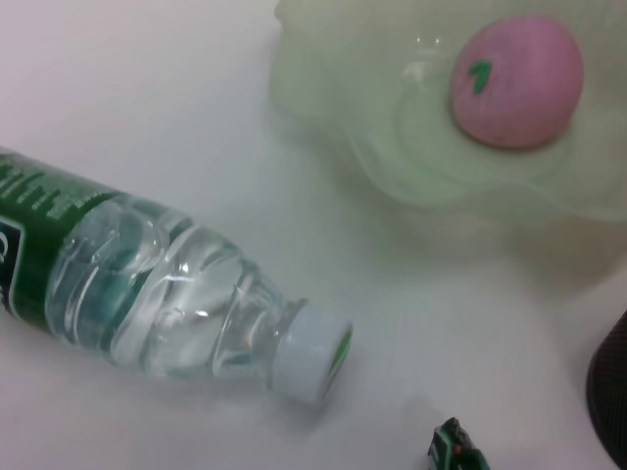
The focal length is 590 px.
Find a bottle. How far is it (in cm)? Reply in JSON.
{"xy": [148, 284], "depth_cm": 19.6}
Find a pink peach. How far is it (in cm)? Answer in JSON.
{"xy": [516, 80], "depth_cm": 27.7}
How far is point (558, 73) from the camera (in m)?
0.28
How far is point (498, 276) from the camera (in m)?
0.26
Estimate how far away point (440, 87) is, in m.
0.33
